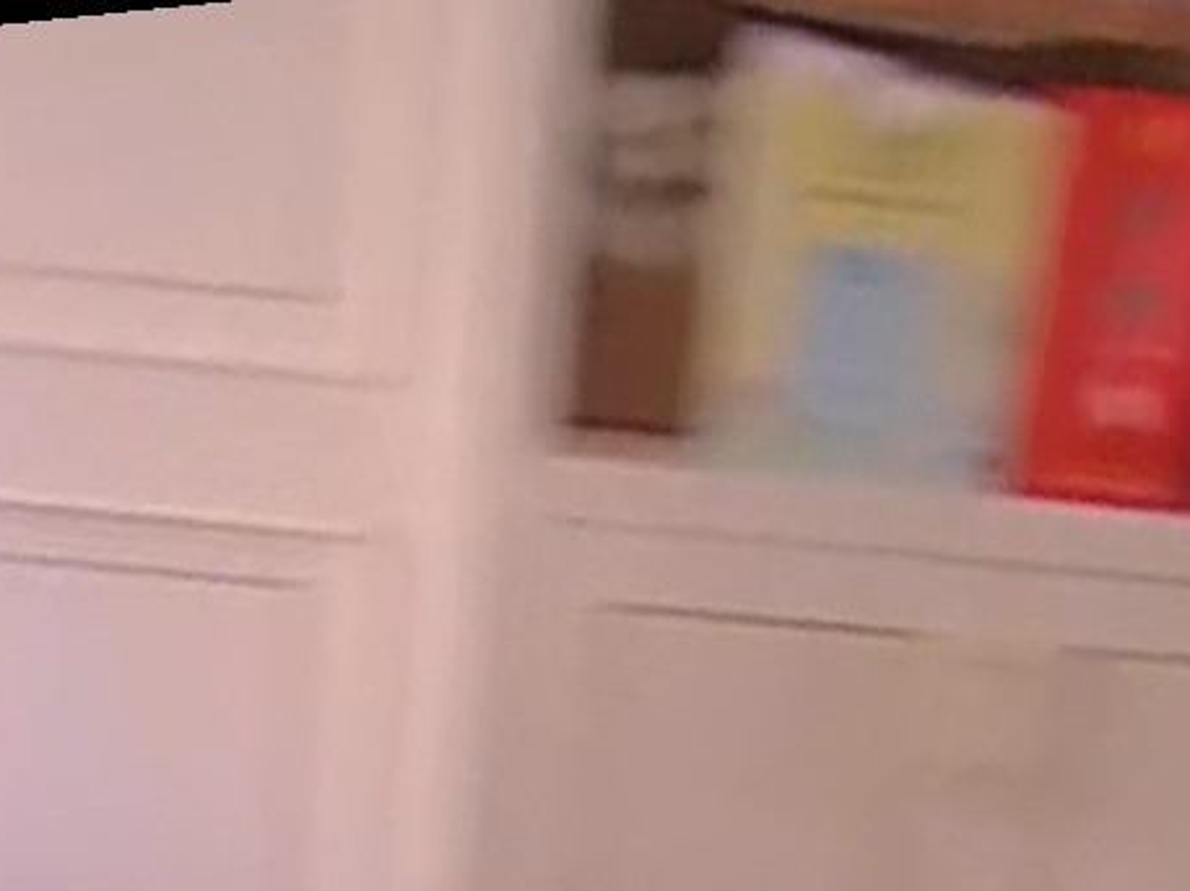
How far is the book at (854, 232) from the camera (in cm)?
157.1
